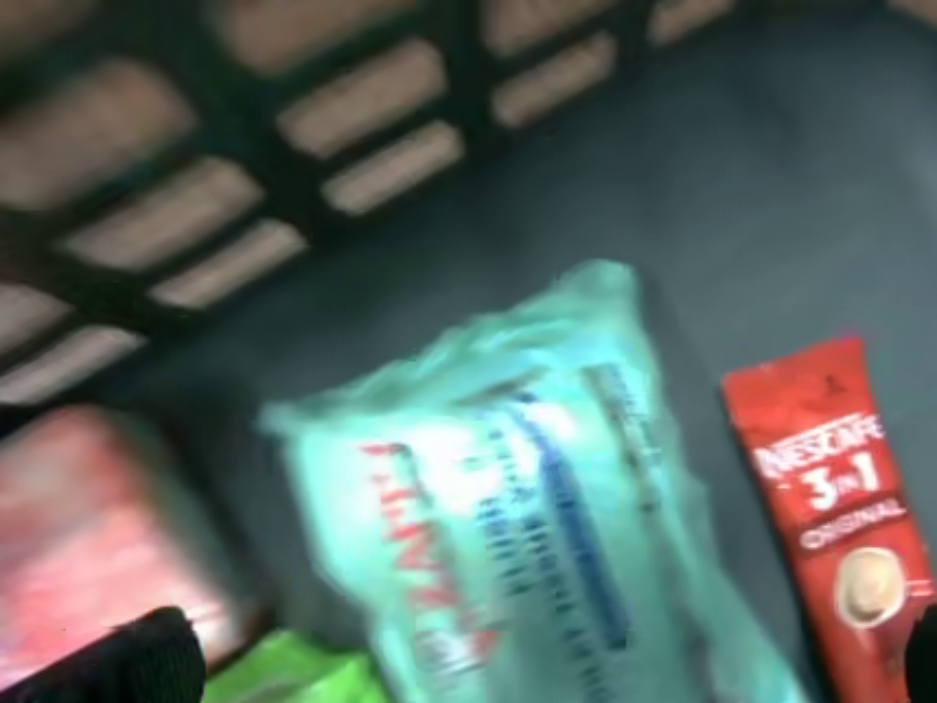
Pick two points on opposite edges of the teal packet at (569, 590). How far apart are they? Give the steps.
Actual span ≈ 6.9 cm
Endpoints: (386, 671), (711, 528)
Span in the image = √((711 - 386)² + (671 - 528)²) = 355 px
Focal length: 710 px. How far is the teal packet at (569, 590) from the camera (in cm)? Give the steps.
Depth = focal length · actual span / span in the image = 710 · 6.9 / 355 = 13.8 cm
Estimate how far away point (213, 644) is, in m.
0.140
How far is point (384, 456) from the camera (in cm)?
13.1
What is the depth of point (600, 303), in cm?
14.7
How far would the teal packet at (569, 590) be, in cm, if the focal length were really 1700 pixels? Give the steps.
Depth = focal length · actual span / span in the image = 1700 · 6.9 / 355 = 33.0 cm
